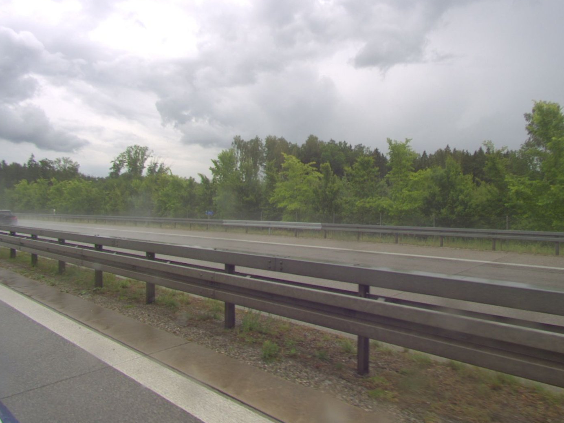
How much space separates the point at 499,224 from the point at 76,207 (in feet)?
160

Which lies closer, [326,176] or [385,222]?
[385,222]

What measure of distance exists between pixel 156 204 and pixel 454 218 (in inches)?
1060

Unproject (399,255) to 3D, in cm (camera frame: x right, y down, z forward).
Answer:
(397, 143, 1348)

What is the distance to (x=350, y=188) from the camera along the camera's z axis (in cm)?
2320

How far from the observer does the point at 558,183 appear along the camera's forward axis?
16.0m

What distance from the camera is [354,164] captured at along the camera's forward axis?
22.8 metres

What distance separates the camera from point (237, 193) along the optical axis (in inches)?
1153

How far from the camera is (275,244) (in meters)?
18.1

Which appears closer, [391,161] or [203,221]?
[391,161]

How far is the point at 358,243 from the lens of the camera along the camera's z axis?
18.0 metres

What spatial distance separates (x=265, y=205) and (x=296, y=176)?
3533mm

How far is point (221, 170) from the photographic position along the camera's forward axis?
3175 cm

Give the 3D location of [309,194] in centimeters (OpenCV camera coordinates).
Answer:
(175, -106, 2544)

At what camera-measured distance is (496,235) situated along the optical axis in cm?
1417

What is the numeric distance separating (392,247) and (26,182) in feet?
225

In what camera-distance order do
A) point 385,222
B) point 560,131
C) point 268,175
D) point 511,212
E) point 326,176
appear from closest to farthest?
1. point 560,131
2. point 511,212
3. point 385,222
4. point 326,176
5. point 268,175

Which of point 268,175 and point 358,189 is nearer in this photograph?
point 358,189

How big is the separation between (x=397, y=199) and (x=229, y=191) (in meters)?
13.7

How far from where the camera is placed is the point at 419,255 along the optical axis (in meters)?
13.4

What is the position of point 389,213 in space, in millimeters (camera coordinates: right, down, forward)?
(5605, 121, 20812)

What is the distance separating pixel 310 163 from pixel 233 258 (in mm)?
14298

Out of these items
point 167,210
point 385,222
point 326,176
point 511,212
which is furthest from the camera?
point 167,210
